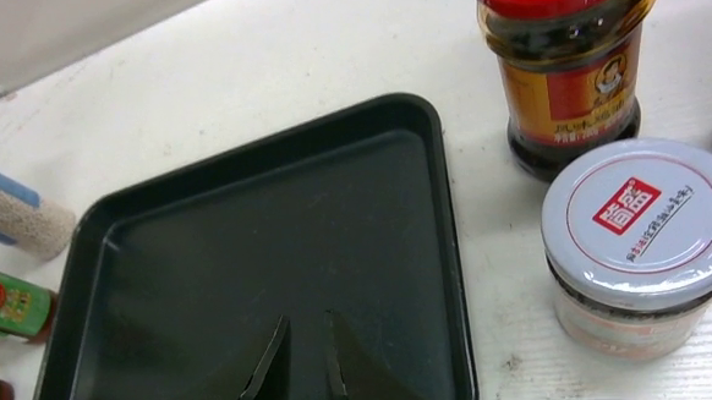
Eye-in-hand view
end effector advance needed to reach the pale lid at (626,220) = 0.03 m
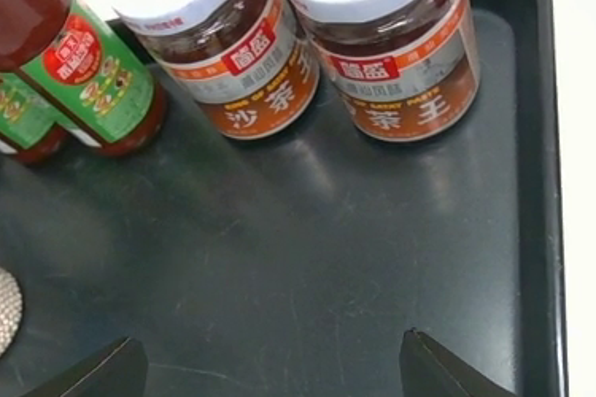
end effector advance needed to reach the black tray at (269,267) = 0.10 m
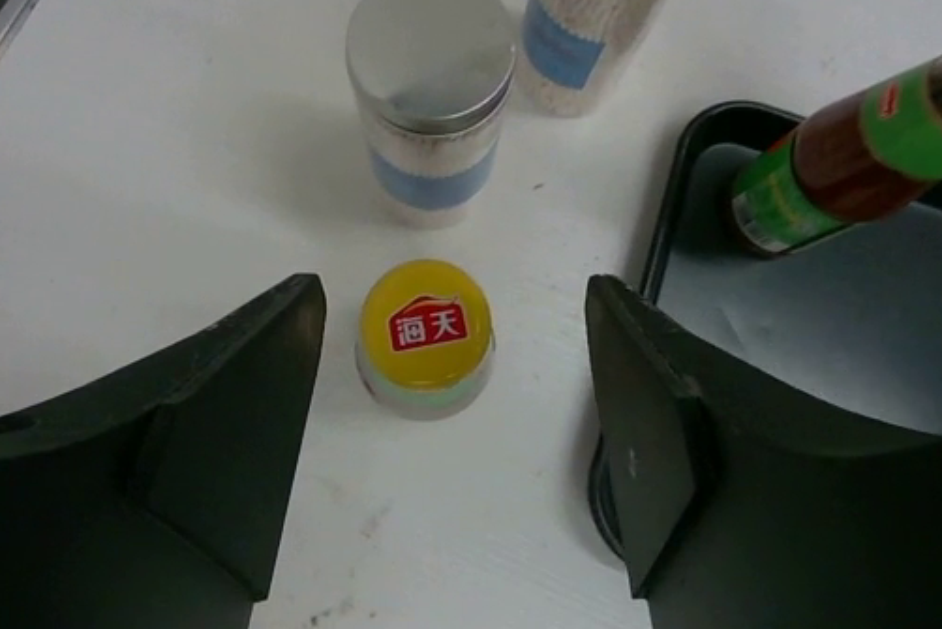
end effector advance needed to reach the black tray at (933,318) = 0.12 m
